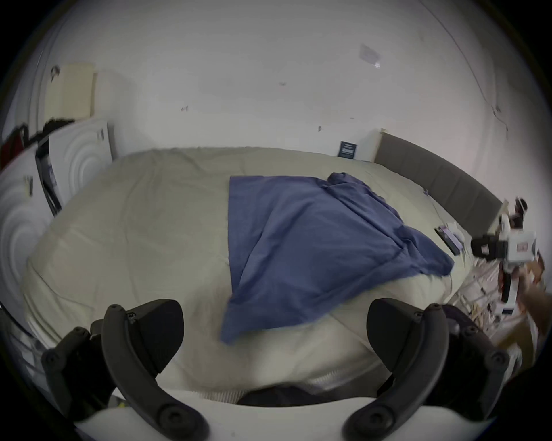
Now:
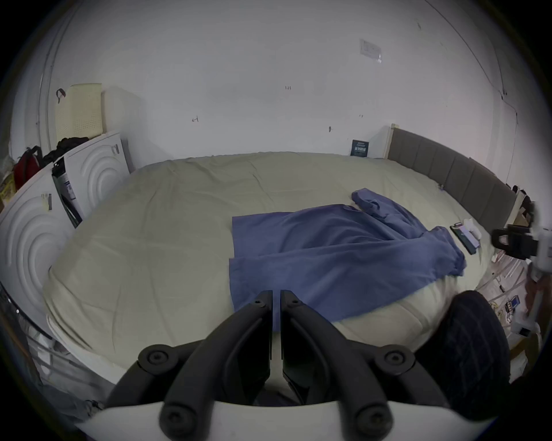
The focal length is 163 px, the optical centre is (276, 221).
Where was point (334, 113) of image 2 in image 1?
[325, 114]
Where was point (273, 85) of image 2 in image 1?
[267, 81]
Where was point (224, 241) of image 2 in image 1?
[209, 232]
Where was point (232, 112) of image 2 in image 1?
[223, 104]
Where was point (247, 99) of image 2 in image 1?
[240, 92]
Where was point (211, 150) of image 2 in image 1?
[197, 142]
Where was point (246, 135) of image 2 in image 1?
[235, 129]
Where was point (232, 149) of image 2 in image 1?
[219, 141]
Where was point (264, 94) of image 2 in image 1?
[256, 88]
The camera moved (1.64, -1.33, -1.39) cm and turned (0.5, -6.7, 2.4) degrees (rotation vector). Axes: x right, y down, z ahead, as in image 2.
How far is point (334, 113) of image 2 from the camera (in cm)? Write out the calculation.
Same point in image 1: (325, 114)
Lens distortion: too large to triangulate
Estimated depth ≈ 100.6 cm
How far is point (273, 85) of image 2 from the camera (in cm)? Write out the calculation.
Same point in image 1: (267, 81)
Lens distortion: too large to triangulate
Estimated depth ≈ 84.7 cm
